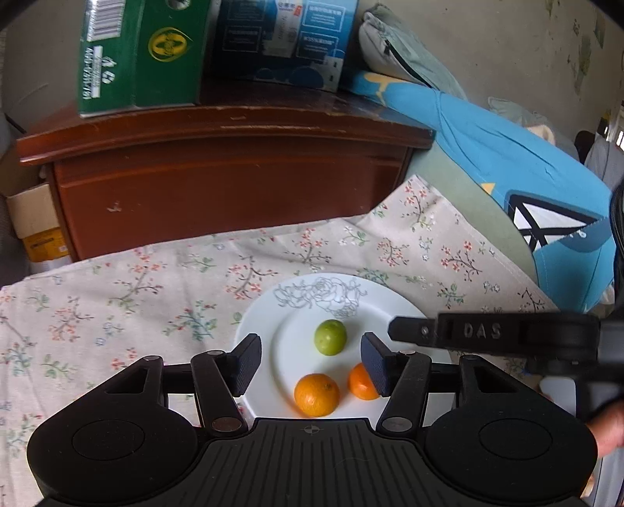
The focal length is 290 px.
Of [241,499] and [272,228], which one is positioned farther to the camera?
[272,228]

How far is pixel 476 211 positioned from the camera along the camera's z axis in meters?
0.322

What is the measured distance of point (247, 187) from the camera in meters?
0.310

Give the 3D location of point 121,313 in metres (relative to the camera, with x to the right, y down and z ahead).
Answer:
(-0.187, 0.043, 0.239)

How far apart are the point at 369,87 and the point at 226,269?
1.329 ft

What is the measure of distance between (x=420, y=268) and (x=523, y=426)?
1.140 feet

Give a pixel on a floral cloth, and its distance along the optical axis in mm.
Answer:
(156,289), 270 mm

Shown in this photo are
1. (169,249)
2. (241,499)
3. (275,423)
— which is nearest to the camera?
(241,499)

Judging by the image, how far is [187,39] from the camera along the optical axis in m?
0.165

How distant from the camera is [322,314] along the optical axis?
0.291 metres

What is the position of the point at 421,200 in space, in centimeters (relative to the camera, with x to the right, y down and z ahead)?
(14.2, -9.1, 36.0)

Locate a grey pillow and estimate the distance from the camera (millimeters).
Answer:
(398, 47), 340 millimeters

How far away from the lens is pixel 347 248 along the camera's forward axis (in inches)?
14.90

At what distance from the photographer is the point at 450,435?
0.174 ft

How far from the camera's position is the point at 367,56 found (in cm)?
42.0

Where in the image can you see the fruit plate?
(281,312)

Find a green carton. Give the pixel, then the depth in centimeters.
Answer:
(137, 55), 15.5 centimeters

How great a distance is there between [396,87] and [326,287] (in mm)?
351

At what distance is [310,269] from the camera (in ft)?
1.071

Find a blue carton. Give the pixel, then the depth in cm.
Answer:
(285, 39), 37.9 cm

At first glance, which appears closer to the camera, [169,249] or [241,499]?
[241,499]

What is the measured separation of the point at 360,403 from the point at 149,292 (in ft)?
0.753

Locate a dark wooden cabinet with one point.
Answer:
(218, 172)
